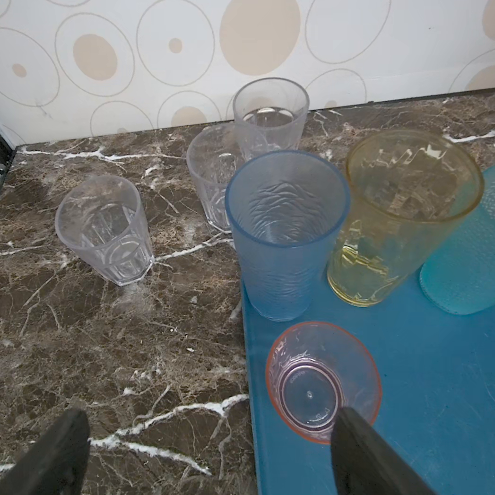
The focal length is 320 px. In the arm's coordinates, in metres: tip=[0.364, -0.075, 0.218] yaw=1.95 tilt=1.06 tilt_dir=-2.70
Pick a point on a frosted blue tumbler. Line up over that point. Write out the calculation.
Frosted blue tumbler: pixel (289, 195)
Where the gripper would land: (232, 462)
Offset right in the image ≈ 0.057 m
Offset up in the image ≈ 0.162 m
Image right, in the arm's axes = (cos(yaw), sin(yaw)) = (cos(1.95), sin(1.95)) = (-0.370, 0.929)
Image up, in the arm's axes = (-sin(yaw), cos(yaw)) = (-0.929, -0.370)
Move = offset right · image right + offset up · image up = 0.057 · (-0.370, 0.929) + 0.162 · (-0.929, -0.370) = (-0.172, -0.007) m
Target = tip + move = (0.364, -0.075) + (-0.172, -0.007) = (0.192, -0.082) m
Distance to move = √((-0.172)² + (-0.007)²) = 0.172 m
Lined up before the move (within 0.02 m)? 0.172 ≥ 0.02, so no
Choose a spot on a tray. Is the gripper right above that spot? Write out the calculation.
Tray: pixel (493, 416)
Where the gripper would land: (232, 462)
Offset right in the image ≈ 0.212 m
Offset up in the image ≈ 0.027 m
Image right, in the arm's axes = (cos(yaw), sin(yaw)) = (cos(1.95), sin(1.95)) = (-0.370, 0.929)
Image up, in the arm's axes = (-sin(yaw), cos(yaw)) = (-0.929, -0.370)
Move = offset right · image right + offset up · image up = 0.212 · (-0.370, 0.929) + 0.027 · (-0.929, -0.370) = (-0.104, 0.187) m
Target = tip + move = (0.364, -0.075) + (-0.104, 0.187) = (0.260, 0.112) m
Distance to move = √((-0.104)² + 0.187²) = 0.214 m
Lined up (within 0.02 m)? 0.214 ≥ 0.02, so no
